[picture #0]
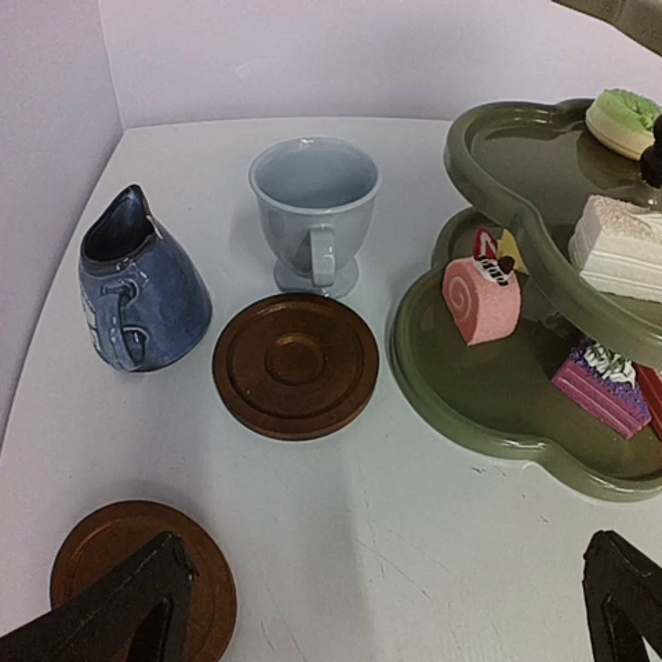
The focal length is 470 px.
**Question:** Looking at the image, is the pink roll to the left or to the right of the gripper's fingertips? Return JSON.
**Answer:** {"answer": "right"}

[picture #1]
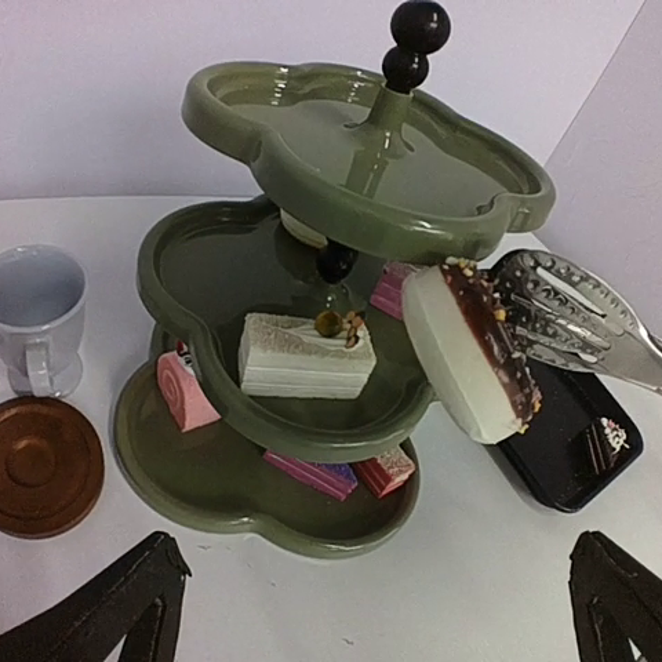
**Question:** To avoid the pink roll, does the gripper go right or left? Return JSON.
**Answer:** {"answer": "right"}

